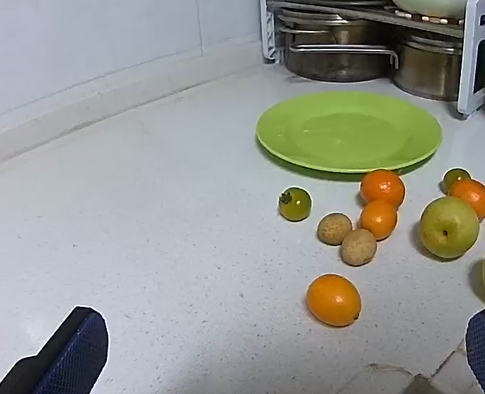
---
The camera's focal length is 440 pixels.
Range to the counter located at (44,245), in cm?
~39.8 centimetres

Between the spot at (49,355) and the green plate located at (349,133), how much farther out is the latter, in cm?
~43.7 centimetres

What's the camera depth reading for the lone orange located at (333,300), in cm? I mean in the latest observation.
~27.7 centimetres

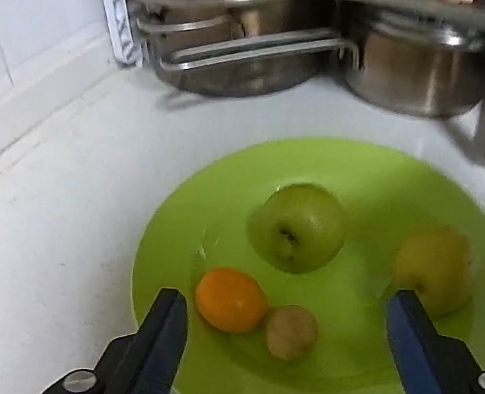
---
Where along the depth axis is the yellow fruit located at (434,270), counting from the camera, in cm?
~19.9 centimetres

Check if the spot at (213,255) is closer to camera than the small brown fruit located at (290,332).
no

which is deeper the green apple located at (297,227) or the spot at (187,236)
the spot at (187,236)

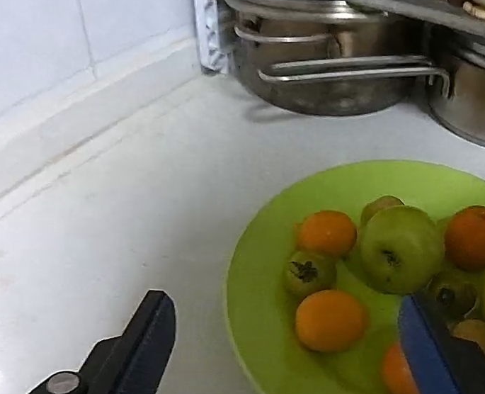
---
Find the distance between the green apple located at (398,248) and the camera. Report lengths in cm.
~22.2 centimetres

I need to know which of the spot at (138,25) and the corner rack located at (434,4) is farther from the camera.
the spot at (138,25)

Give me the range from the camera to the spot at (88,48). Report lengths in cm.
~38.4 centimetres

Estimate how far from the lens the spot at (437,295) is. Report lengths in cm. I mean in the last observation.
~21.9 centimetres

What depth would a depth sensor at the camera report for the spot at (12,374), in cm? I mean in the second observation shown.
~22.1 centimetres

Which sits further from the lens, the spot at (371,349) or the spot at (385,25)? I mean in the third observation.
the spot at (385,25)

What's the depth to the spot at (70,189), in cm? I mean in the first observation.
~48.1 centimetres

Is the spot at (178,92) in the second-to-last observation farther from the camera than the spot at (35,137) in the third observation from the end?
no

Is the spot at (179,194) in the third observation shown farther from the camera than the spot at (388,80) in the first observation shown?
no

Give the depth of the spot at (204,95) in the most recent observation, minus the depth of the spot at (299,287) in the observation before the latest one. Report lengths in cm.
20.7 centimetres

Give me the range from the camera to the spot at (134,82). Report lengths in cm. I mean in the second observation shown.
~45.2 centimetres

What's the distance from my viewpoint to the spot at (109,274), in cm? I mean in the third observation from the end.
~35.7 centimetres

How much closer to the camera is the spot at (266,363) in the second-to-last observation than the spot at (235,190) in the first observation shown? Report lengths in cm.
23.0 centimetres

